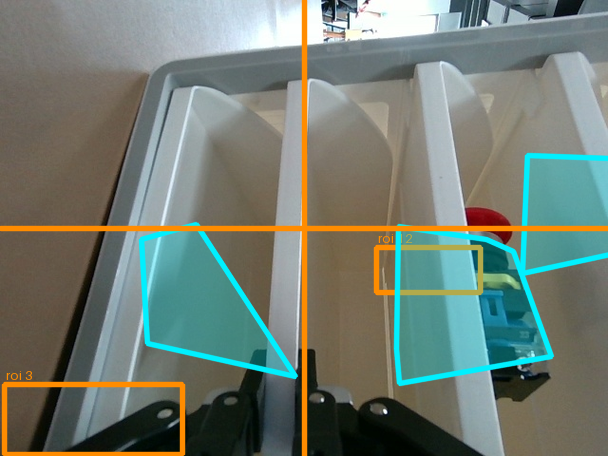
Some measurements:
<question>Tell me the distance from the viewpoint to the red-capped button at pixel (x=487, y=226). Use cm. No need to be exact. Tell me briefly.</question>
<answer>Around 17 cm.</answer>
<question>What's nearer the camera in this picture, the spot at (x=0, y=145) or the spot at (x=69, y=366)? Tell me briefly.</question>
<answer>The spot at (x=0, y=145).</answer>
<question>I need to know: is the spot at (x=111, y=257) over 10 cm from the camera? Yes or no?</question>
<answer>Yes</answer>
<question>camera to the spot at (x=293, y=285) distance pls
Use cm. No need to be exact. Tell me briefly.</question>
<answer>Maybe 15 cm.</answer>
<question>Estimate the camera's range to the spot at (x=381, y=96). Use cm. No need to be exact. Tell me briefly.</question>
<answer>Approximately 21 cm.</answer>
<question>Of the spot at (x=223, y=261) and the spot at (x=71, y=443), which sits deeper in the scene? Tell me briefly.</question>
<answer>That's the spot at (x=223, y=261).</answer>
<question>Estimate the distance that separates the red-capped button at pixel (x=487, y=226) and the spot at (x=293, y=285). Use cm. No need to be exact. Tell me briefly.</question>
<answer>roughly 9 cm</answer>
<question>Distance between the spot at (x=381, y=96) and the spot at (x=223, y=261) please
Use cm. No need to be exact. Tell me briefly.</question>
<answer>Around 16 cm.</answer>
